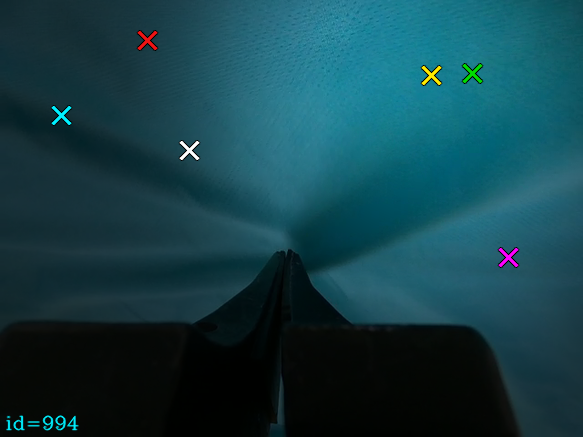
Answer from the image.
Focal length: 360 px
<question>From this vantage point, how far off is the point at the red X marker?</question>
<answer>Around 4.2 inches.</answer>
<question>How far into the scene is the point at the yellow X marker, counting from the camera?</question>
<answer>It's about 4.0 inches away.</answer>
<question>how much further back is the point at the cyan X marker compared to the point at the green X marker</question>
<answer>Close to 1.2 inches.</answer>
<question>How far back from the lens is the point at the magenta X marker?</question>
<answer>5.8 inches or so.</answer>
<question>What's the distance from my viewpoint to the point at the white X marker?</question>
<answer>I'd estimate 5.2 inches.</answer>
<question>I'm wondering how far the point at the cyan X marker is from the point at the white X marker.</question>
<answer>The distance is about 1.9 inches.</answer>
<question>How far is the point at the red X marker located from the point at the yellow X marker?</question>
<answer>Around 3.3 inches, point to point.</answer>
